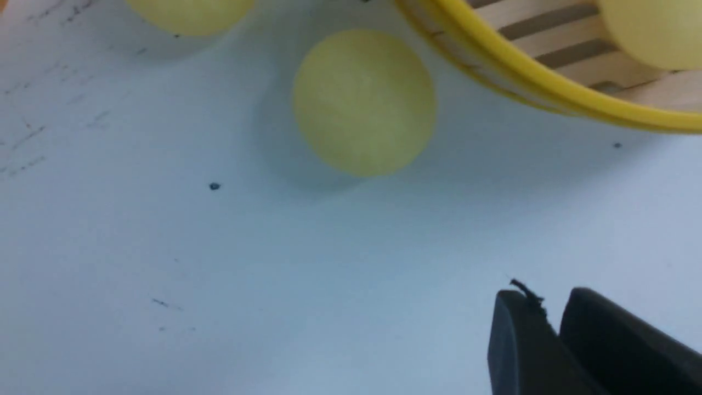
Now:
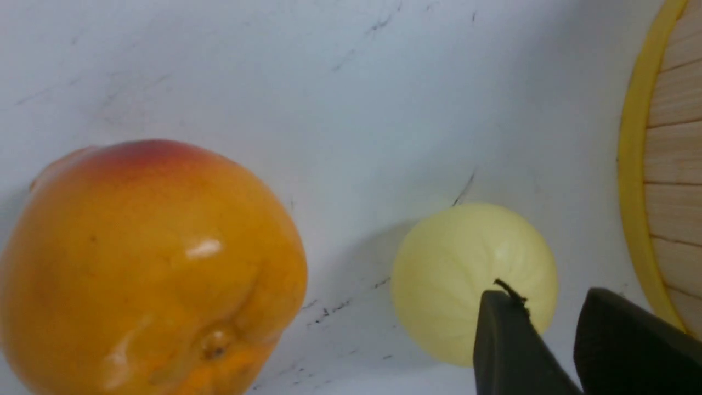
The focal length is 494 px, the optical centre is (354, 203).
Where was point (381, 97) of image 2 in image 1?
out of view
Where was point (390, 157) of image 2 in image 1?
out of view
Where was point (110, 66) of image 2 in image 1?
out of view
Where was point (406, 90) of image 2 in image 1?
out of view
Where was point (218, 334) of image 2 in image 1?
out of view
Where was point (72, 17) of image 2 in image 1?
out of view
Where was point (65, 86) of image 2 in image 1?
out of view
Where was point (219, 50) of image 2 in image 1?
out of view
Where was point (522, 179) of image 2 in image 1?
out of view
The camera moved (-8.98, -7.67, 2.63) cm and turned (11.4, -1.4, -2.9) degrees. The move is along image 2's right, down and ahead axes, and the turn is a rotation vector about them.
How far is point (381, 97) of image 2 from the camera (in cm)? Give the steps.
Match in image 1: out of view, so can't triangulate
Estimated depth ≈ 18.1 cm
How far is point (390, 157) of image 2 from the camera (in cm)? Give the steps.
Match in image 1: out of view, so can't triangulate
Estimated depth ≈ 18.2 cm
